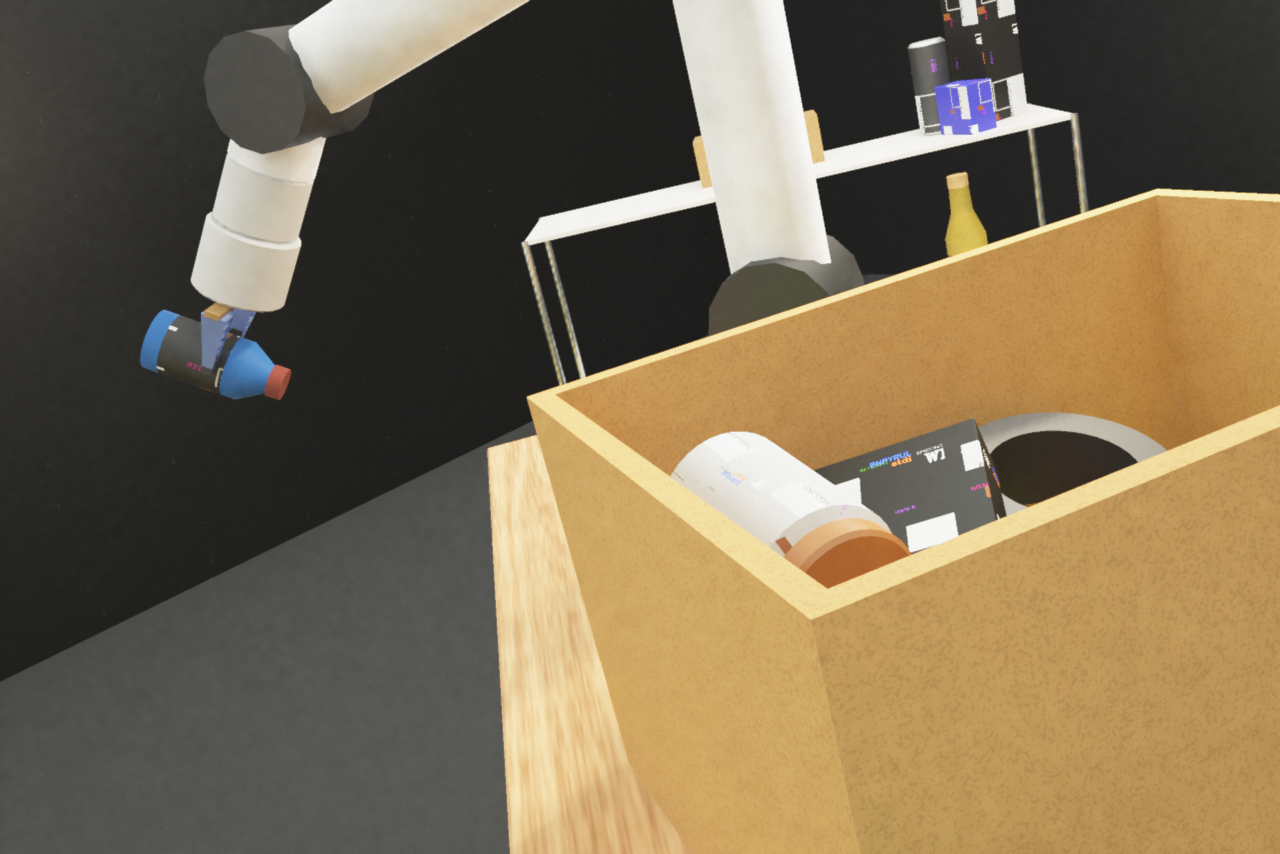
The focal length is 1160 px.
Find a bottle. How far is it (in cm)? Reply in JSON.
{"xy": [233, 366], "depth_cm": 103.9}
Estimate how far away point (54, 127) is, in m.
2.90
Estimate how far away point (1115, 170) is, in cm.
390.0
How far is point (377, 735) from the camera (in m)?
2.24
